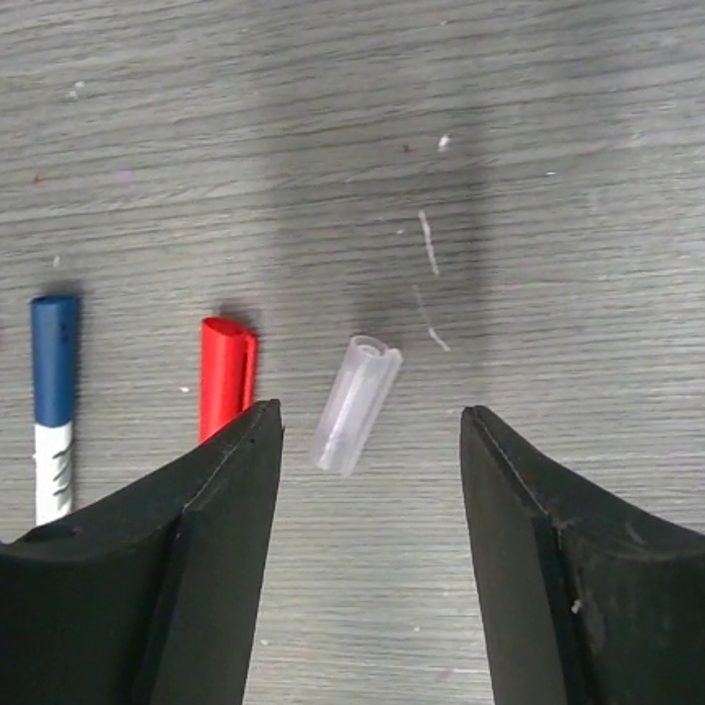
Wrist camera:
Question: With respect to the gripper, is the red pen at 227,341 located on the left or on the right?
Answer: left

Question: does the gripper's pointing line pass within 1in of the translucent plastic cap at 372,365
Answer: yep

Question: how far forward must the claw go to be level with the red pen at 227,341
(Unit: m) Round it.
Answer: around 0.03m

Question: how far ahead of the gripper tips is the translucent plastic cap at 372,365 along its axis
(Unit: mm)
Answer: around 27mm

